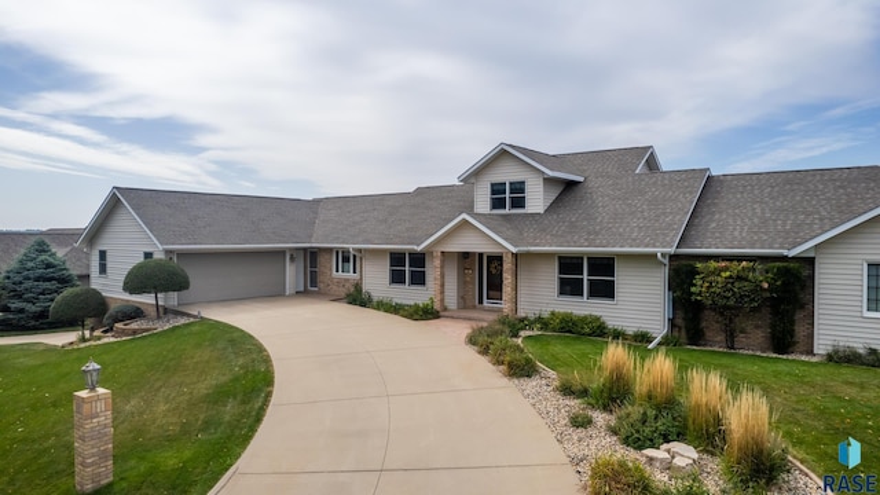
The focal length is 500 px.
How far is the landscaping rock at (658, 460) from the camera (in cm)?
652.0
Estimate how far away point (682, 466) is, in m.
6.271
